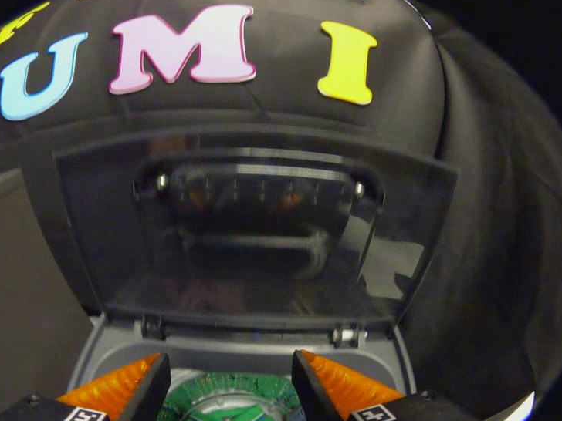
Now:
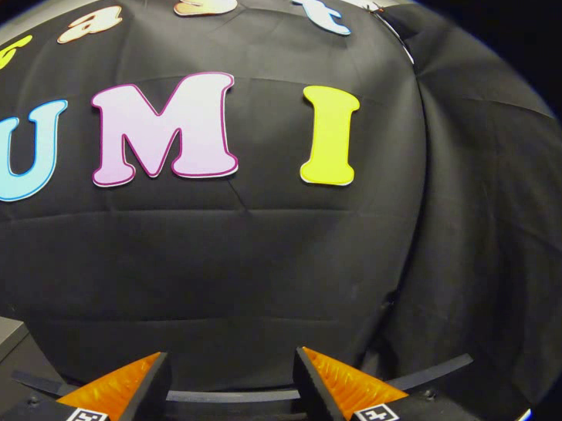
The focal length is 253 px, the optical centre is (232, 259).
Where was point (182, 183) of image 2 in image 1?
[200, 86]
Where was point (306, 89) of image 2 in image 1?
[324, 23]
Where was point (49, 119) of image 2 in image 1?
[68, 48]
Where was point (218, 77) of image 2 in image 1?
[237, 7]
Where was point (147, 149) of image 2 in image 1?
[165, 60]
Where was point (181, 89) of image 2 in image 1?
[202, 15]
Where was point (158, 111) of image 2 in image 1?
[178, 32]
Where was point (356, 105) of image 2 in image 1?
[373, 43]
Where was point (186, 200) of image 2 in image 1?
[203, 100]
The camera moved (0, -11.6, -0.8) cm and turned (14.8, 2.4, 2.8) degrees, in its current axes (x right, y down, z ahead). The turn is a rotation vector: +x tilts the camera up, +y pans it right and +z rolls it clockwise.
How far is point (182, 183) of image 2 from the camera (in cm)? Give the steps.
Match in image 1: (200, 86)
Lens distortion: too large to triangulate
Depth ≈ 54.3 cm
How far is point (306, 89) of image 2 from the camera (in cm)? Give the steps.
Match in image 1: (324, 23)
Lens distortion: too large to triangulate
Depth ≈ 47.8 cm
